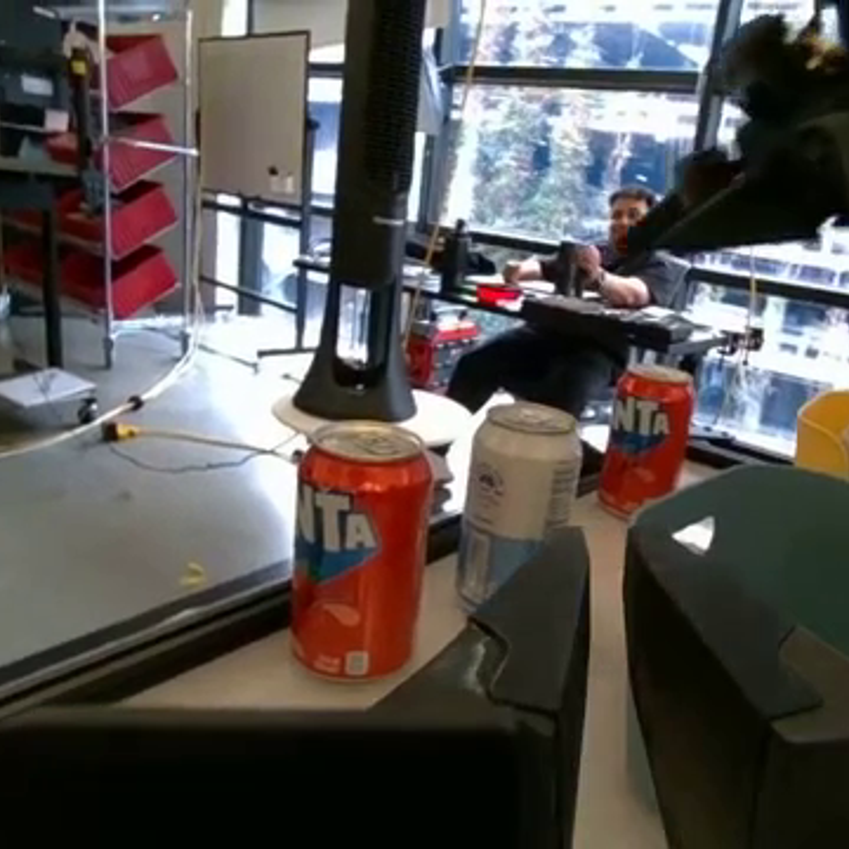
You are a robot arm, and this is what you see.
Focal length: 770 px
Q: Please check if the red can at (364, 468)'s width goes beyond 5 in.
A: no
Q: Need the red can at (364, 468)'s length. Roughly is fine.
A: 5 in
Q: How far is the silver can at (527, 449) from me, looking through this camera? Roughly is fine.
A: 17 in
